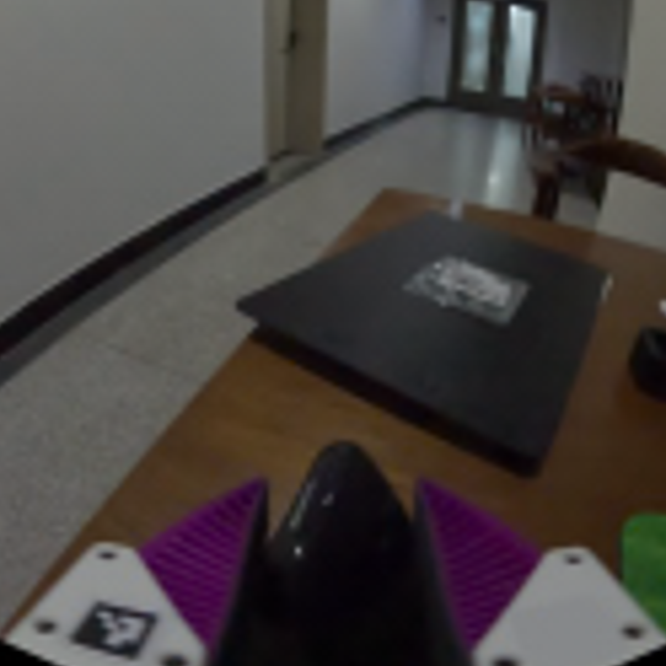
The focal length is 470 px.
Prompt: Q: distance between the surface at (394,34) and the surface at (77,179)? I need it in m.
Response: 4.20

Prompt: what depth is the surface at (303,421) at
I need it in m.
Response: 0.27

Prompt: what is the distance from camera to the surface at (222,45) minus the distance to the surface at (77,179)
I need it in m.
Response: 0.49

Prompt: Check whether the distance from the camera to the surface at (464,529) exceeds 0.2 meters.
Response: no

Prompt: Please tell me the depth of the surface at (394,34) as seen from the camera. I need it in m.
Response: 4.35

